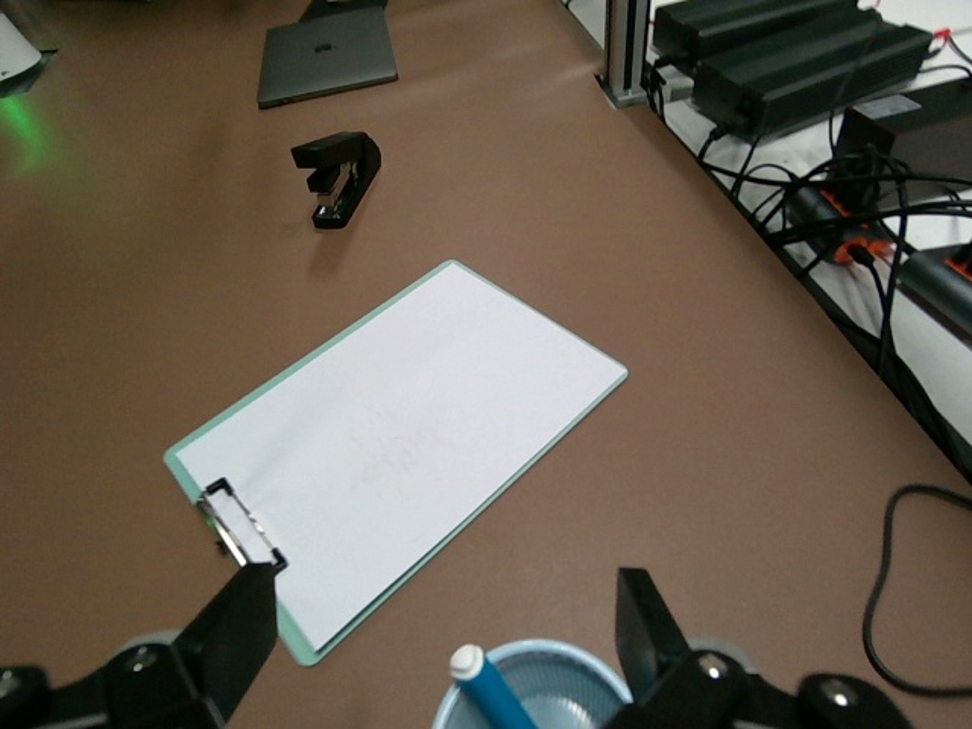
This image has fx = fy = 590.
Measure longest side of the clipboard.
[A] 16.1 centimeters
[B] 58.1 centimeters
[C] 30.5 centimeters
C
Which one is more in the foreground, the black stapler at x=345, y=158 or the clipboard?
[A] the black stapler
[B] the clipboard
B
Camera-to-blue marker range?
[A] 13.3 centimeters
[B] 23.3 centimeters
B
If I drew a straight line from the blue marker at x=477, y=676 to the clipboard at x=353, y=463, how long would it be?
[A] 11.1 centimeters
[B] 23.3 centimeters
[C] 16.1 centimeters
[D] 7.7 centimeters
B
